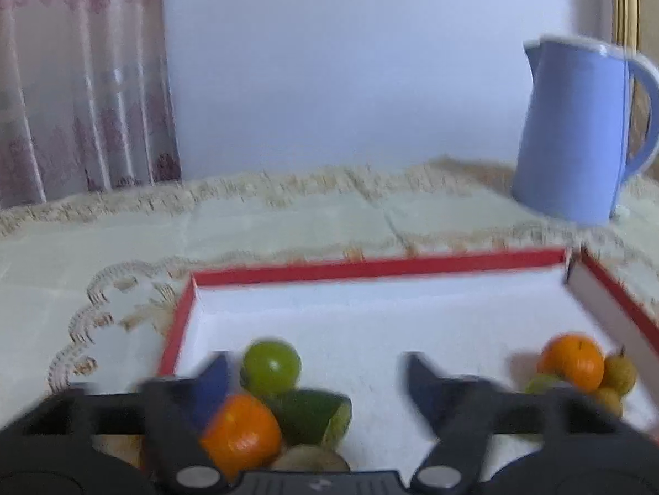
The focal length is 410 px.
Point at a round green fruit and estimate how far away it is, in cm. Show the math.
Pixel: (270, 365)
Endpoints: (240, 371), (301, 368)
Size in pixels = √((301 − 240)² + (371 − 368)²) = 61 px
Real size ≈ 3.1 cm
Distance = focal length × real size ÷ size in pixels = 410 × 3.1 ÷ 61 = 20.8 cm
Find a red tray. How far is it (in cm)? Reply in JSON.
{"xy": [375, 265], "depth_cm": 28.6}
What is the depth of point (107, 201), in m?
0.483
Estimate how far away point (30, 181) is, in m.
0.704
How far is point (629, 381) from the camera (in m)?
0.186
